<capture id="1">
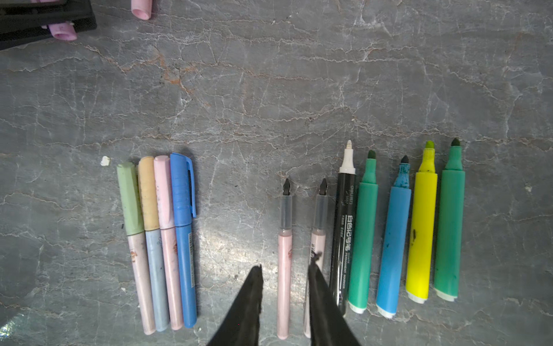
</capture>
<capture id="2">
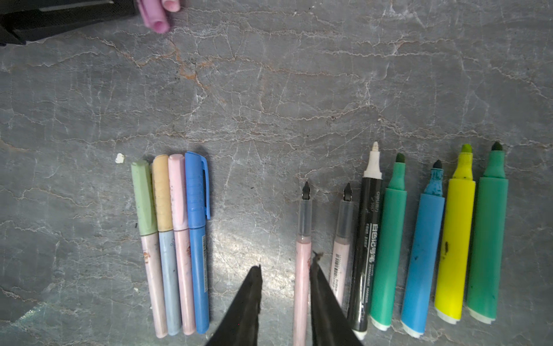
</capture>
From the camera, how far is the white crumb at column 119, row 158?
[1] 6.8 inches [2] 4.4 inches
[1] 6.8 inches

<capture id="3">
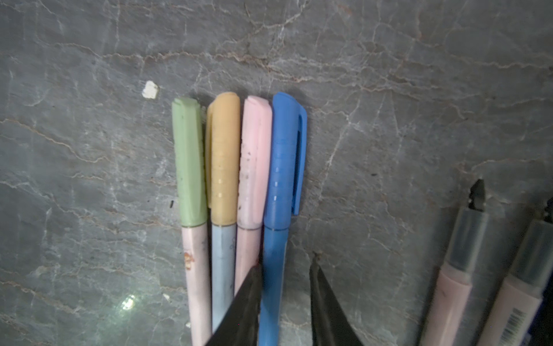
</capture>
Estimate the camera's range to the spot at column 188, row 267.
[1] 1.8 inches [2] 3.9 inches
[2] 3.9 inches

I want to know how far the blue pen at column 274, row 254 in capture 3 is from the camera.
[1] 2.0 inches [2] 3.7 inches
[2] 3.7 inches

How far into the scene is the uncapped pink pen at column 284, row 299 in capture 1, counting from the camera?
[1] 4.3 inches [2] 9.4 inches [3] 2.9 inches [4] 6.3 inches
[4] 6.3 inches

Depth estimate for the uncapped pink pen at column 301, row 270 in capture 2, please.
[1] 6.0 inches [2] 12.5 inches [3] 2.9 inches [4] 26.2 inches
[1] 6.0 inches

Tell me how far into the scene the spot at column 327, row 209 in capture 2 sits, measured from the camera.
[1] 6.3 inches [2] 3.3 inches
[1] 6.3 inches

